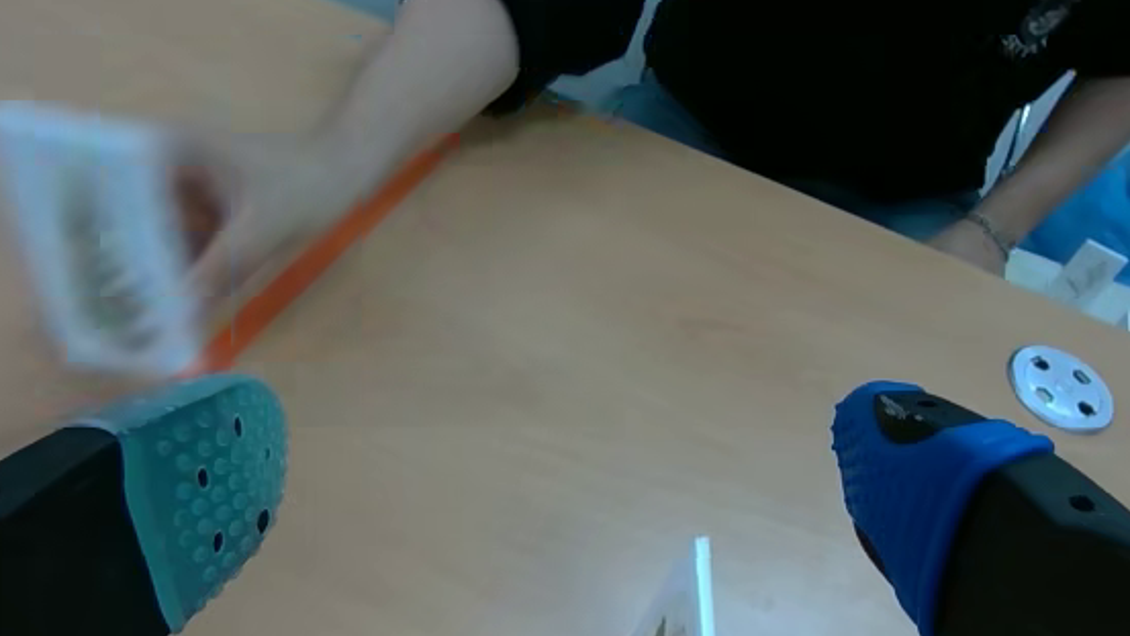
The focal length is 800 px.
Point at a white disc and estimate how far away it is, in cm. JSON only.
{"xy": [1061, 389], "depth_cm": 56.5}
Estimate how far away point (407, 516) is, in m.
0.397
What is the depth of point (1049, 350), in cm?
58.9
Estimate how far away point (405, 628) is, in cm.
36.2
